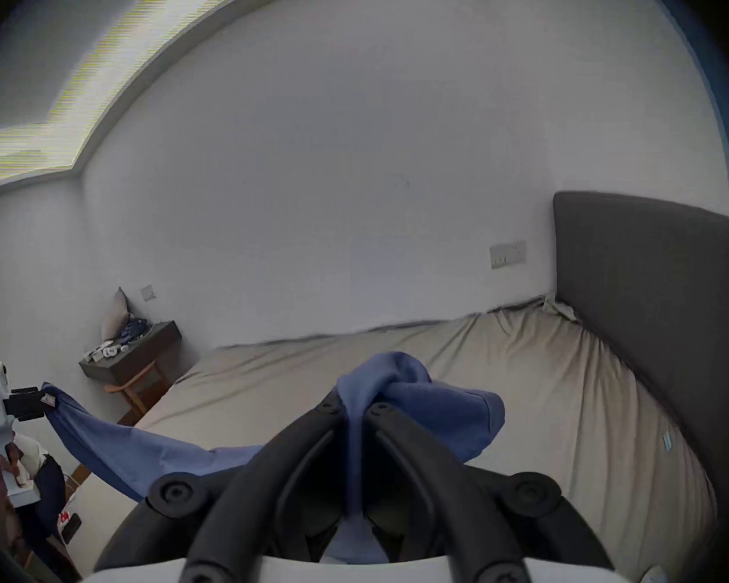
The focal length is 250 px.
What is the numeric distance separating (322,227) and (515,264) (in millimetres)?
879

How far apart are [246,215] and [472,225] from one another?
3.363 feet

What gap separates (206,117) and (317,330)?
1282 millimetres

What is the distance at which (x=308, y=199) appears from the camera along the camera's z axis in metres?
1.00

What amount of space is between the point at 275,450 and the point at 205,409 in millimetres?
1076

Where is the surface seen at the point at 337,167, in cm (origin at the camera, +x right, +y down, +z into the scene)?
(-10.8, -51.5, 94.2)

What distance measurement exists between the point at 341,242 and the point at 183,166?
99.7cm

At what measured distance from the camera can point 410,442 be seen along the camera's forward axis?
0.07 m

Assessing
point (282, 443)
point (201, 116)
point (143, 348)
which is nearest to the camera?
point (282, 443)

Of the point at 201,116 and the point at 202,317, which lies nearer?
the point at 201,116

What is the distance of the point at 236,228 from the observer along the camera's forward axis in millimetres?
1088

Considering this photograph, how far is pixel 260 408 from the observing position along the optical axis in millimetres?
786

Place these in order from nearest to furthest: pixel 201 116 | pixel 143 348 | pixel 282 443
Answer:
pixel 282 443 < pixel 201 116 < pixel 143 348

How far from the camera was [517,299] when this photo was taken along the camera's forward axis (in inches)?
40.95

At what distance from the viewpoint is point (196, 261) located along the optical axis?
1.19m

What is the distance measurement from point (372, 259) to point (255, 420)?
795 millimetres

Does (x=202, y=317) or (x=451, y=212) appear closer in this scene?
(x=451, y=212)

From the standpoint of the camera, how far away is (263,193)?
1.01 meters

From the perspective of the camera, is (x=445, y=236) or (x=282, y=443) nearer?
(x=282, y=443)

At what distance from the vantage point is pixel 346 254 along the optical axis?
3.516ft

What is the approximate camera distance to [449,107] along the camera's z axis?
791 mm

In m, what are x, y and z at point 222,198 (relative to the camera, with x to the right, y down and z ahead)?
(-0.702, -0.465, 1.040)

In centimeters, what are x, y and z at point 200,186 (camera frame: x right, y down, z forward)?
(-84.7, -54.9, 102.6)
